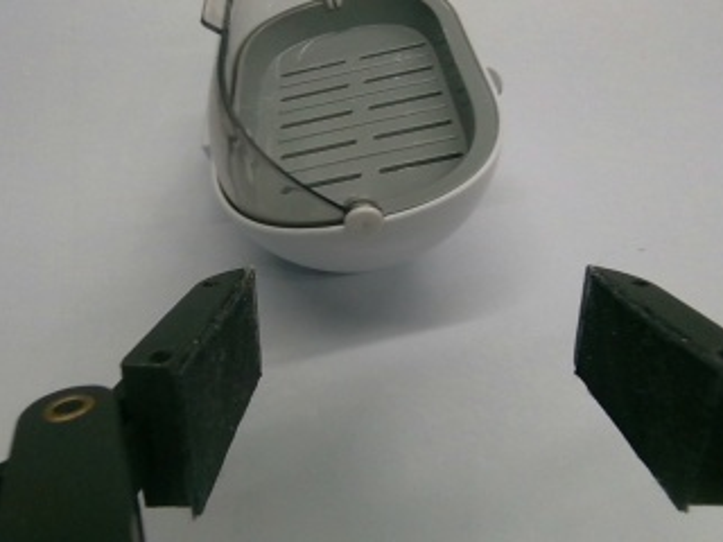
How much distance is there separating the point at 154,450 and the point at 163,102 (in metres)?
0.189

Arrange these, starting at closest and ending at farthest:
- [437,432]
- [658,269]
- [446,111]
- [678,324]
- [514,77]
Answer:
[678,324] < [437,432] < [446,111] < [658,269] < [514,77]

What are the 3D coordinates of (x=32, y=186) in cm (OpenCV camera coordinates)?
(-12.2, -3.1, 18.2)

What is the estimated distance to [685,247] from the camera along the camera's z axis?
0.198m

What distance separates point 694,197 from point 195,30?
25.8cm

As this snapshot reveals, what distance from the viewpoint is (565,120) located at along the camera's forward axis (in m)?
0.243

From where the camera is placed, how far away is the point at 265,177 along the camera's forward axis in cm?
13.5

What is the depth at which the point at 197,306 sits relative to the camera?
84 millimetres

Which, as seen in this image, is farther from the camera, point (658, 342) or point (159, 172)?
point (159, 172)

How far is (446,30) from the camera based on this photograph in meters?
0.171

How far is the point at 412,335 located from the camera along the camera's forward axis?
16.0cm

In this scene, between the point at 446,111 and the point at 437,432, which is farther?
the point at 446,111

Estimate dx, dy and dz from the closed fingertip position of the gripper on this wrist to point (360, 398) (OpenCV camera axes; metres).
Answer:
(-0.012, 0.030, 0.032)

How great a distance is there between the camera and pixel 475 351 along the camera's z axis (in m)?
0.159

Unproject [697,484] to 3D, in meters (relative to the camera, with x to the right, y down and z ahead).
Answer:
(0.048, 0.031, 0.069)

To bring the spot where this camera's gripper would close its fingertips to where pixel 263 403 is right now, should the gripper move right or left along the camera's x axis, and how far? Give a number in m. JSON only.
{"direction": "left", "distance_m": 0.040}

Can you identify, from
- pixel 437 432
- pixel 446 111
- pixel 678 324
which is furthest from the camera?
pixel 446 111

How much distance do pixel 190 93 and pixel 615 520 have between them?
0.229 metres

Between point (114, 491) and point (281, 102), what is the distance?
0.158 meters

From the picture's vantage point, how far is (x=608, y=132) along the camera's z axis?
0.790ft

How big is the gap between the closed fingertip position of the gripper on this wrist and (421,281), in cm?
6.1

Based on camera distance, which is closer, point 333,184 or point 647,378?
point 647,378

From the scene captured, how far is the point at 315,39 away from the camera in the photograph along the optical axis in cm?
20.2

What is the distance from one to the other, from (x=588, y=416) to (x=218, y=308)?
121 millimetres

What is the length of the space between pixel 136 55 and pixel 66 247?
0.120 metres

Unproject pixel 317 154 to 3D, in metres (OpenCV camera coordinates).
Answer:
(-0.014, -0.038, 0.162)

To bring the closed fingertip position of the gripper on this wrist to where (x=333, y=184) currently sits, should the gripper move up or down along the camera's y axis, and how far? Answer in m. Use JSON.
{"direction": "up", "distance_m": 0.034}
